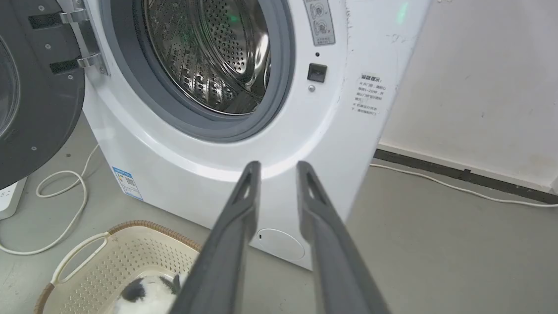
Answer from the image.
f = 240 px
### The spot at pixel [394, 118] vs the spot at pixel [529, 313]: is the first one farther from the camera?
Options: No | Yes
Yes

### Along the viewing direction, how far away is the spot at pixel [281, 92]?
Options: 0.198 m | 0.340 m
0.340 m

### Judging from the image, how far is the spot at pixel [494, 290] from the spot at pixel [394, 118]?
Options: 0.862 m | 0.539 m
0.539 m

### Which one's further back, the spot at pixel [27, 210] or the spot at pixel [339, 182]?
Options: the spot at pixel [27, 210] | the spot at pixel [339, 182]
the spot at pixel [27, 210]

### Depth of the spot at pixel [494, 290] from the viewer?
Options: 0.865 m | 1.944 m | 0.577 m | 1.296 m
0.577 m

